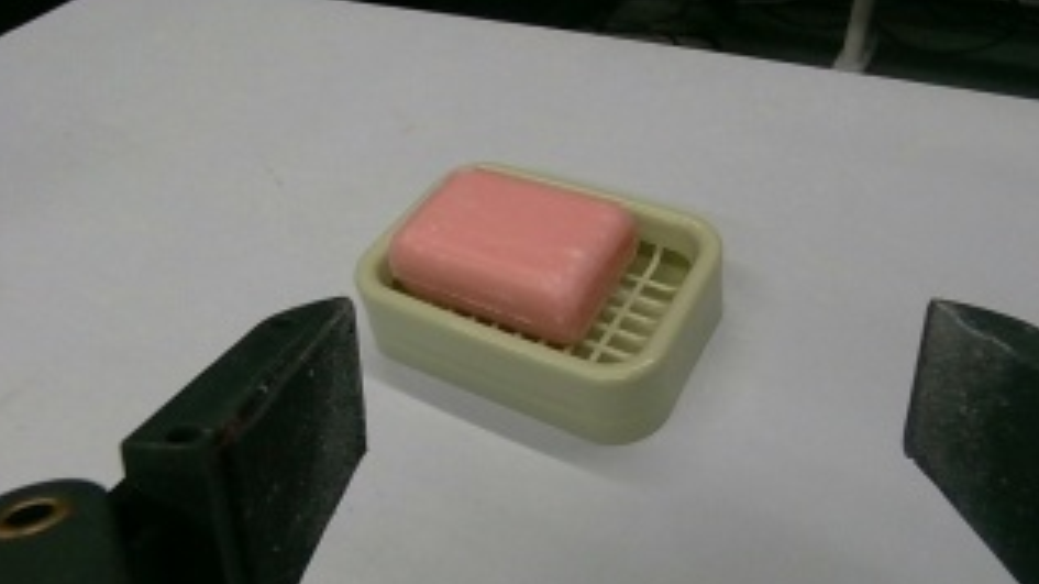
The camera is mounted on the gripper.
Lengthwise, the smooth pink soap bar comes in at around 7.6 cm.
